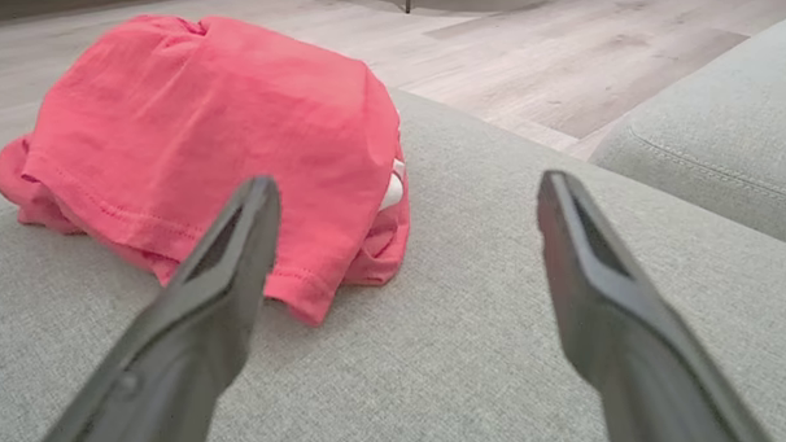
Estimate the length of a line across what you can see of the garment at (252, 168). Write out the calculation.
Real size: about 21.5 cm
Endpoints: (45, 98), (407, 221)
Apparent size = sqrt((407 - 45)^2 + (221 - 98)^2) = 382 px
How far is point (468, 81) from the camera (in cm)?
166.1
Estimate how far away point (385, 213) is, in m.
0.338
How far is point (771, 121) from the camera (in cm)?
60.2
